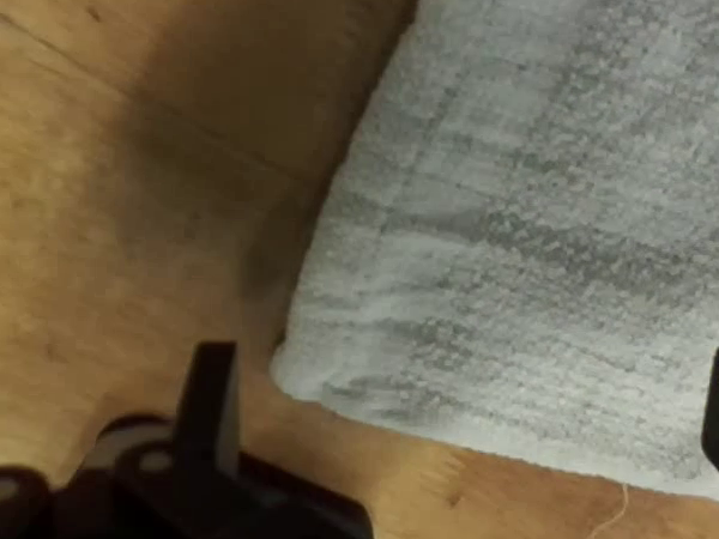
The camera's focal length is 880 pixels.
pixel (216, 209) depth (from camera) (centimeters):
18
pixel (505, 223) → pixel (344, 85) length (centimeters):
5
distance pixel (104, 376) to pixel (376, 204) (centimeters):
8
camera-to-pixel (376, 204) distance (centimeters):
18
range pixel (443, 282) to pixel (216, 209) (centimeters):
5
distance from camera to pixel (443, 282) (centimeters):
20
